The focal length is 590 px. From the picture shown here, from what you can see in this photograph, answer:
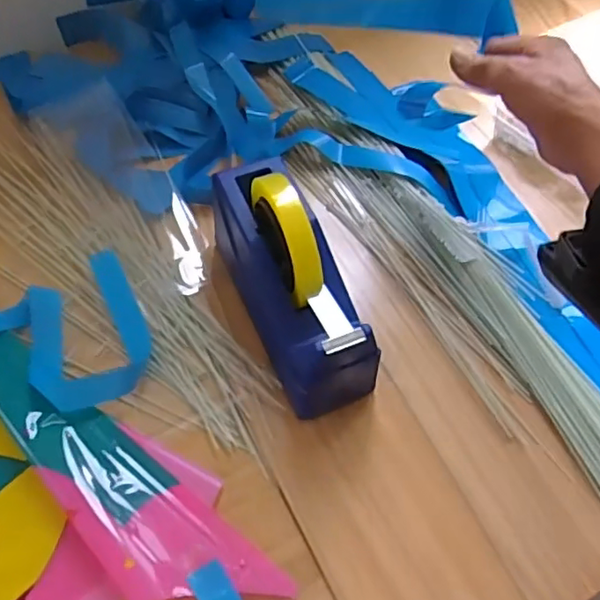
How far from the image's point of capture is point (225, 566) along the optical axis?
42.0cm

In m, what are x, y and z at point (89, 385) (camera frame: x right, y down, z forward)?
(-0.173, 0.070, 0.488)

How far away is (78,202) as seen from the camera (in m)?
0.60

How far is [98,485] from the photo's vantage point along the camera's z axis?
1.446 ft

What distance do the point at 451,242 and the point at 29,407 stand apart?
394 millimetres

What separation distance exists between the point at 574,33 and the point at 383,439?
24.24 inches

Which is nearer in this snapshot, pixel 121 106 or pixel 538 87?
pixel 538 87

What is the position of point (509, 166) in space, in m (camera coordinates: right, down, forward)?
(0.236, -0.150, 0.669)

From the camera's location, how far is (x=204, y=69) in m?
0.67

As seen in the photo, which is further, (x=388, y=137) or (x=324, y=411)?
(x=388, y=137)

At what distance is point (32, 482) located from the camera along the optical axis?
0.45 metres

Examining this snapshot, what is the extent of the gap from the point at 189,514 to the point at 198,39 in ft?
1.75

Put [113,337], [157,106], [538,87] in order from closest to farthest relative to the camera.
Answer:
1. [538,87]
2. [113,337]
3. [157,106]

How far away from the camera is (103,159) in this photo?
2.050ft

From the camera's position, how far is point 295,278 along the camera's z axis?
45.0 cm

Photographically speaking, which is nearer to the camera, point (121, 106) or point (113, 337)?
point (113, 337)

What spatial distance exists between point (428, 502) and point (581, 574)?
114 mm

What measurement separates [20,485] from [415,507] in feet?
0.98

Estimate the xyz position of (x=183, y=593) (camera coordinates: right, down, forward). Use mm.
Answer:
(-80, 201, 411)

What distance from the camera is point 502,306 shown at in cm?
53.8

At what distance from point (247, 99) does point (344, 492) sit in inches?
17.78

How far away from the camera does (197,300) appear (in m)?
0.54

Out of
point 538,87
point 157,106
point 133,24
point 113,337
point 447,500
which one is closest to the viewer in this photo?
point 538,87
